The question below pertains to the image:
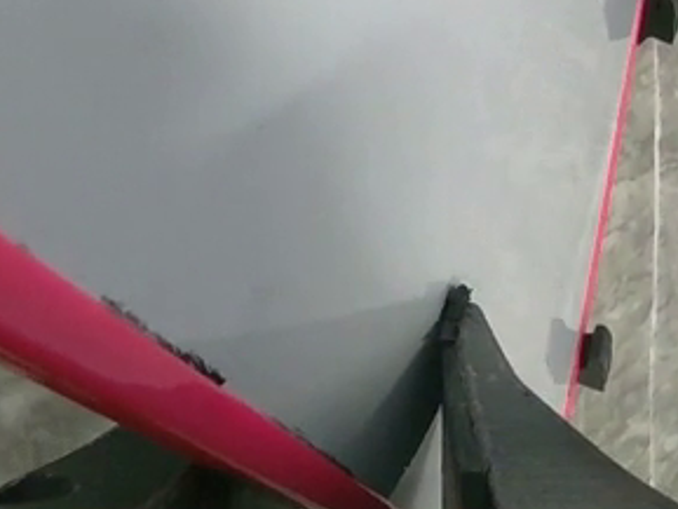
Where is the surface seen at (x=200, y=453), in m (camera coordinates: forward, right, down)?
(0.087, -0.013, 0.018)

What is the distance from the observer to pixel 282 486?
10.0cm

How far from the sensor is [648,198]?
0.376 m

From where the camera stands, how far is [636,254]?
1.219ft

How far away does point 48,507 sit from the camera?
71 mm

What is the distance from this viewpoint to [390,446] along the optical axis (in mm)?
133

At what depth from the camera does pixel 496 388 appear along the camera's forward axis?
0.342ft

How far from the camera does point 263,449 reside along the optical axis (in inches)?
3.88

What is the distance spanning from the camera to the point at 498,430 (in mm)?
92

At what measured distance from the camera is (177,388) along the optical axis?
8.5 cm
